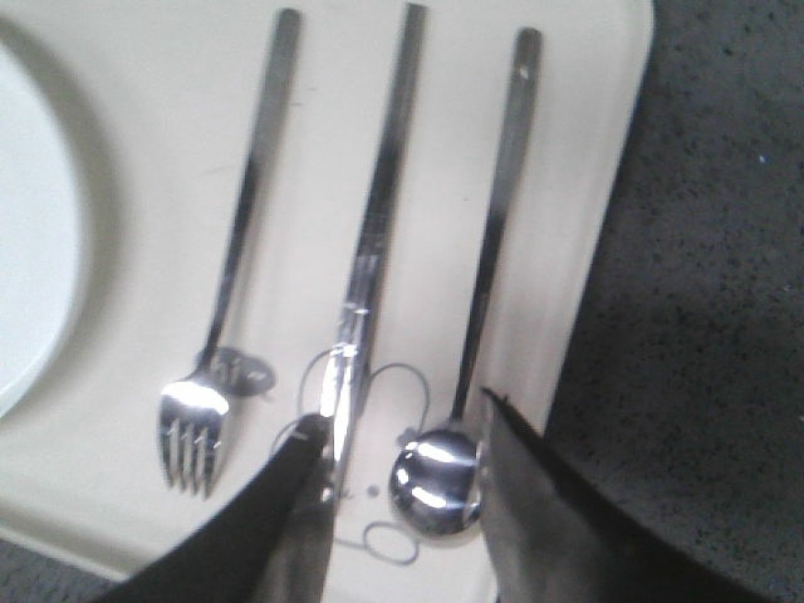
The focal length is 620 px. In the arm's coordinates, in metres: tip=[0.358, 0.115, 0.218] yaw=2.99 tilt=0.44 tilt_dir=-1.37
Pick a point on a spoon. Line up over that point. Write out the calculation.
Spoon: at (434, 489)
Spot straight below the gripper: (458, 391)
Gap right in the picture ≈ -0.010 m
Gap up in the picture ≈ -0.034 m
Picture right, in the arm's axes = (cos(yaw), sin(yaw)) = (cos(2.99), sin(2.99)) = (-0.989, 0.151)
Picture up, in the arm's axes = (-sin(yaw), cos(yaw)) = (-0.151, -0.989)
Move = gap right × picture right + gap up × picture up = -0.010 × (-0.989, 0.151) + (-0.034) × (-0.151, -0.989) = (0.015, 0.032) m
Goal = tip + move = (0.358, 0.115) + (0.015, 0.032) = (0.373, 0.147) m
Length of the move = √(0.015² + 0.032²) = 0.035 m
Lined up to begin with (within 0.02 m)? 0.035 ≥ 0.02, so no
